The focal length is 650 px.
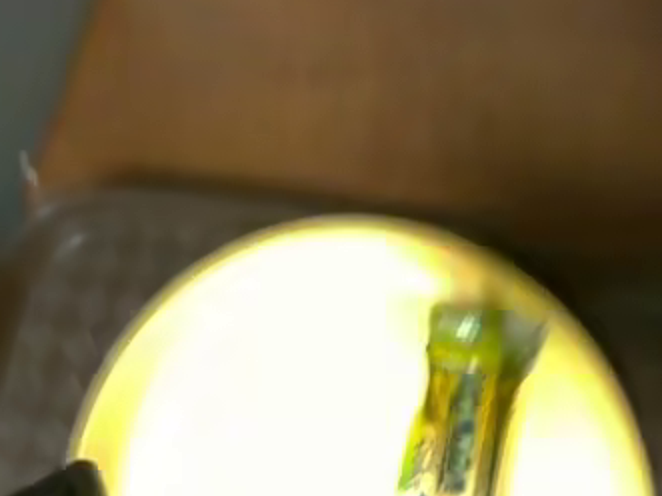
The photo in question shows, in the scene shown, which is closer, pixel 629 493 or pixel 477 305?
pixel 629 493

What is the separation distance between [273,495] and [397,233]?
0.322 ft

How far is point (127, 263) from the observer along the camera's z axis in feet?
0.860

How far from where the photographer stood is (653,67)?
23.7 centimetres

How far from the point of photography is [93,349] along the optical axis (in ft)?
0.839

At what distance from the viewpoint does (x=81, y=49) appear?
30.5 cm

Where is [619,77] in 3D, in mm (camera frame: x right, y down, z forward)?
(109, -64, 239)

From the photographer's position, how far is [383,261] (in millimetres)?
225

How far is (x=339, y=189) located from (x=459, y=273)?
0.208 ft

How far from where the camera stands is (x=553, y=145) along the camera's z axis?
238mm

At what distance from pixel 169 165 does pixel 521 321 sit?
15.6 cm

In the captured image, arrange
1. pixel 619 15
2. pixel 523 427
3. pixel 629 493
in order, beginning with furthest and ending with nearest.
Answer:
pixel 619 15 → pixel 523 427 → pixel 629 493

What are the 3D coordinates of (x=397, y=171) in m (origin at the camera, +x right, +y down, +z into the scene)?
(0.026, -0.029, 0.250)

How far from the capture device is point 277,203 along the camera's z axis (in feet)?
0.833

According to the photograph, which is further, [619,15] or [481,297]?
[619,15]

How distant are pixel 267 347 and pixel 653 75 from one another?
174 millimetres

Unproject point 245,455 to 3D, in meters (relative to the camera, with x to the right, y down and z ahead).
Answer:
(-0.029, 0.071, 0.223)

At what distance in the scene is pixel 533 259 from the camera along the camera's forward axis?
0.226 m

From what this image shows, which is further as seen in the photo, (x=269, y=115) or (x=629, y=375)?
(x=269, y=115)

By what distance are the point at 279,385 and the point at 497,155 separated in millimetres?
117

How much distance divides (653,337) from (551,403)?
4.2cm

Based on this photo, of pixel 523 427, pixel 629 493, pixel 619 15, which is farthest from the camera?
pixel 619 15

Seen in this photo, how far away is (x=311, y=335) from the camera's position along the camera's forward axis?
0.231 meters
